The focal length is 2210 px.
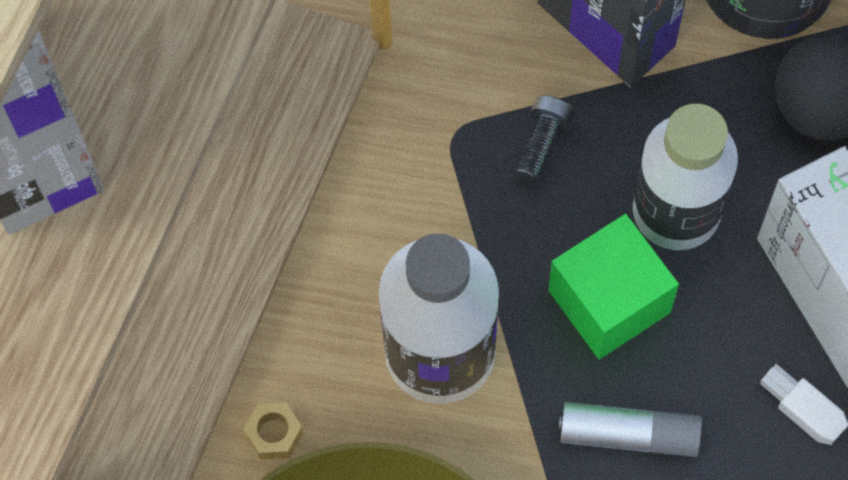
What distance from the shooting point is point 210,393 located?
3.732 feet

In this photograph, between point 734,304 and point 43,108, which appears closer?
point 43,108

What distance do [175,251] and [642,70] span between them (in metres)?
0.269

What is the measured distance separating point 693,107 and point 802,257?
98 millimetres

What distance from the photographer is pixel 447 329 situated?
1.047 metres

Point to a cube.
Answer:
(612, 286)

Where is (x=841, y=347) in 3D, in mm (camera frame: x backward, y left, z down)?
(-1120, -212, 54)

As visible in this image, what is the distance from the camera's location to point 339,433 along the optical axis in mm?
1138

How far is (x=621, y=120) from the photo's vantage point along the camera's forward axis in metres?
1.195

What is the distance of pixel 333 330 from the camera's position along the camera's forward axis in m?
1.157

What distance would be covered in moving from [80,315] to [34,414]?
0.045 meters

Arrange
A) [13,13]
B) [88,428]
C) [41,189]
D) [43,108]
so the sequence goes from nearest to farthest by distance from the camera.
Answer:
[13,13]
[43,108]
[41,189]
[88,428]

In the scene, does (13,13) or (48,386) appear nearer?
(13,13)

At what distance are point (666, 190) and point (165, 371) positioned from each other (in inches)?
10.78

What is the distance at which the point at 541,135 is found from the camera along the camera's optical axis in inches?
46.27

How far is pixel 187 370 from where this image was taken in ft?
3.746

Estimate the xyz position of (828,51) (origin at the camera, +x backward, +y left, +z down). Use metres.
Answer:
(-1.147, -0.210, -0.098)

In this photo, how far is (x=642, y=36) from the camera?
1144mm

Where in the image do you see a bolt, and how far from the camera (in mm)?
(544,133), 1176 mm
